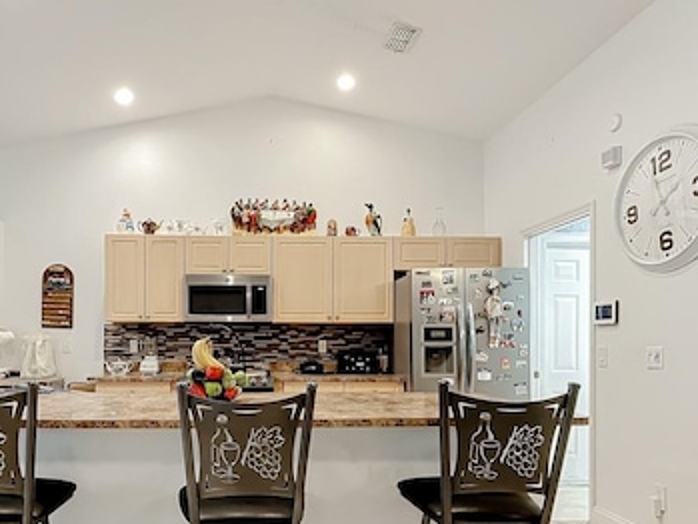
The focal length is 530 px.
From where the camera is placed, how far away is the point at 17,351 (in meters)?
4.14

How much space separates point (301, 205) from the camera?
4864mm

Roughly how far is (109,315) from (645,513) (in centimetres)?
383

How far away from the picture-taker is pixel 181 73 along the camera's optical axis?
407 cm

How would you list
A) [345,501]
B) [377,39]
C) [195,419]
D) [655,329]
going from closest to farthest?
1. [195,419]
2. [345,501]
3. [655,329]
4. [377,39]

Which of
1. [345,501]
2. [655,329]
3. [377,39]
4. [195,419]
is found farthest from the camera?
[377,39]

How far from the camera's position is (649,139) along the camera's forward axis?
329 centimetres

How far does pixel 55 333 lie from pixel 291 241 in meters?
2.23

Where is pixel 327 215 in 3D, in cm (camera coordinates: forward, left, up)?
(495, 25, 39)

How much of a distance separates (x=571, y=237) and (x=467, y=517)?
350 centimetres

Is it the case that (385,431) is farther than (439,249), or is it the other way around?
(439,249)

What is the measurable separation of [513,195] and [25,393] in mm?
4081

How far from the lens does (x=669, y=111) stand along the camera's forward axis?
3.18 m

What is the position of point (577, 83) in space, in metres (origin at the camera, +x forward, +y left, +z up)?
(3.99, -1.40, 1.10)

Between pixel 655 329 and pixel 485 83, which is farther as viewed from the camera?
pixel 485 83

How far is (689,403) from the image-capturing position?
2.85 metres

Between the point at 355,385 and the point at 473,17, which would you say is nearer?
the point at 473,17

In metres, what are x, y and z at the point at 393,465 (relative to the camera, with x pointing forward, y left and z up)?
(2.04, -0.16, -0.80)

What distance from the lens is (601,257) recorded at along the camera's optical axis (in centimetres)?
357

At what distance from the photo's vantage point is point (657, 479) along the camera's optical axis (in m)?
2.98

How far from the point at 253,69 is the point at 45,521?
11.9 feet

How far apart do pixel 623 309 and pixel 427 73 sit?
6.91 feet

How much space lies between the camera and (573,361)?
15.3ft
